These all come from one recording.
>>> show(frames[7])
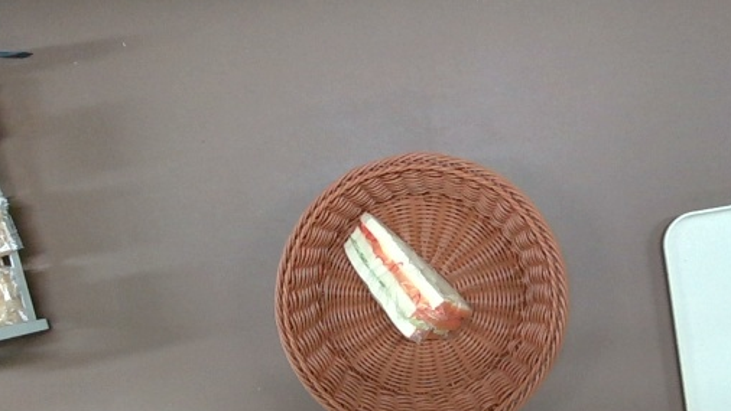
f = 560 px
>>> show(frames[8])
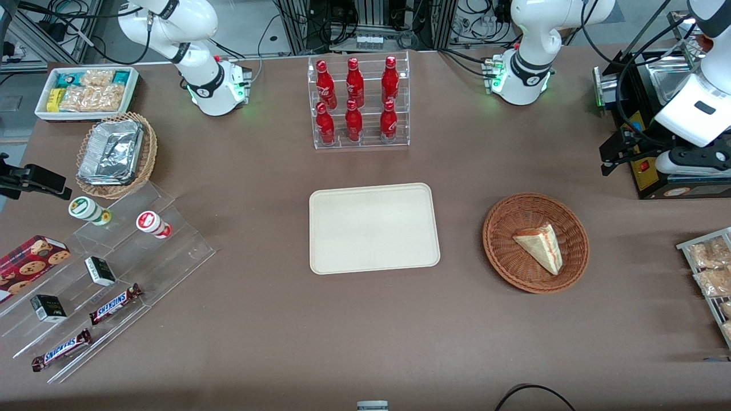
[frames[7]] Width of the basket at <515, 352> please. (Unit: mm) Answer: Something like 292 mm.
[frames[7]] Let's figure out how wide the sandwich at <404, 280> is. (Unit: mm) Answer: Somewhere near 56 mm.
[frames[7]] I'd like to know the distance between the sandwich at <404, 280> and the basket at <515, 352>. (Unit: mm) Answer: Straight line: 161 mm.
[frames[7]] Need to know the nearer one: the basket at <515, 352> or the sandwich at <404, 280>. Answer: The closer one is the sandwich.
